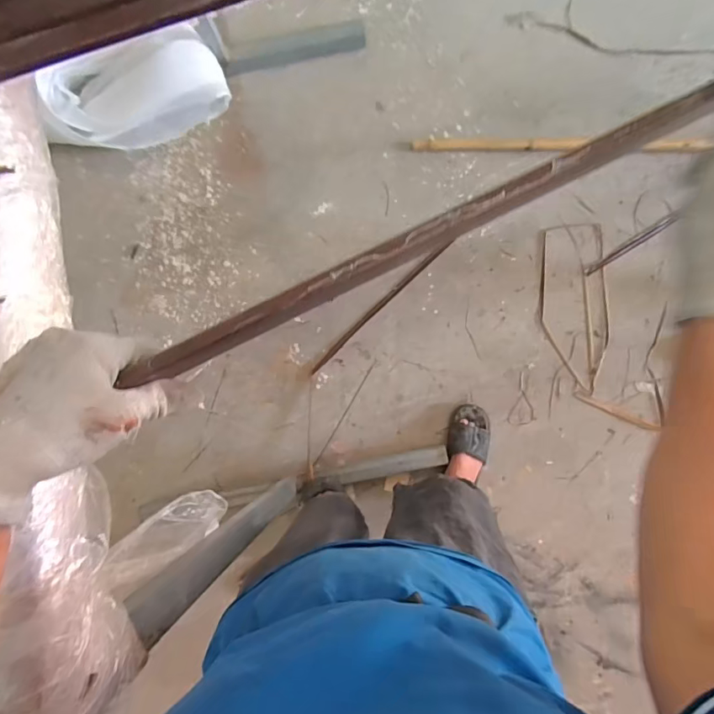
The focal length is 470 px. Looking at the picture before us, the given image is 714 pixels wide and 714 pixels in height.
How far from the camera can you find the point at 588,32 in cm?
124.7

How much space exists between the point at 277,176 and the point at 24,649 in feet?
3.840

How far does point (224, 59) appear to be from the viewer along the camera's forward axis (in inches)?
49.77

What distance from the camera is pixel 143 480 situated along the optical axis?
4.187 ft

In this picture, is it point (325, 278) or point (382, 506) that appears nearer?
point (325, 278)

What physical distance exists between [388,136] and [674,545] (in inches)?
48.19

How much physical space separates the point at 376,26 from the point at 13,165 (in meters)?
1.244

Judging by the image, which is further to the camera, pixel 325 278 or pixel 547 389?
pixel 547 389

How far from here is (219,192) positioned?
1316 millimetres

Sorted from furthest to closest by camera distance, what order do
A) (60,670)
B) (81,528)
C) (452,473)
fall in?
(452,473), (81,528), (60,670)

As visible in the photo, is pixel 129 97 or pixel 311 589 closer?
pixel 311 589

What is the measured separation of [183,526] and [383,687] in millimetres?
440

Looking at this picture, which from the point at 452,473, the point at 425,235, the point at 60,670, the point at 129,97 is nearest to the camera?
the point at 425,235

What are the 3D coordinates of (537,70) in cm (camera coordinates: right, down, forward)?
(48.5, -76.5, 126.3)

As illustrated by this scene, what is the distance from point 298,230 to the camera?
1.269 metres

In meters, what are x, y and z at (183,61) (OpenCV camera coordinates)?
(-0.444, -0.759, 1.247)

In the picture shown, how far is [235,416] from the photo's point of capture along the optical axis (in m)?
1.261

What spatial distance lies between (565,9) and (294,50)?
2.402 feet

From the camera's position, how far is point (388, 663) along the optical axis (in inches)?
9.89

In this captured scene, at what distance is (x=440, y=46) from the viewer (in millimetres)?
1304

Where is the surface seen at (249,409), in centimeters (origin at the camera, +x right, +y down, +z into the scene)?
(-28.2, 13.9, 125.7)

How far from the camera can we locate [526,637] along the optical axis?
1.336 ft

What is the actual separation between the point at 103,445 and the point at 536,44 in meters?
1.485
